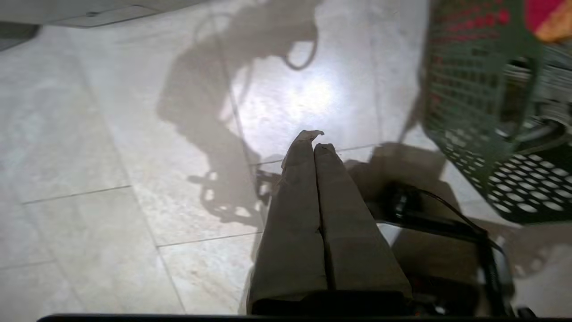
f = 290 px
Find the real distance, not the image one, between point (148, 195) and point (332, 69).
~25.3 inches
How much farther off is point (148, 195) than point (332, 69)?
6.7 inches behind.
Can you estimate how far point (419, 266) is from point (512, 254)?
Around 18.2 inches, point to point.
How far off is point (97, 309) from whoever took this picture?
The camera is 40.7 inches from point (97, 309).
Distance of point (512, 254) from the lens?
I'd estimate 31.9 inches.
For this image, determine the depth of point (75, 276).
I'd estimate 39.7 inches.
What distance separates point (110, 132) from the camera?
Its depth is about 31.7 inches.
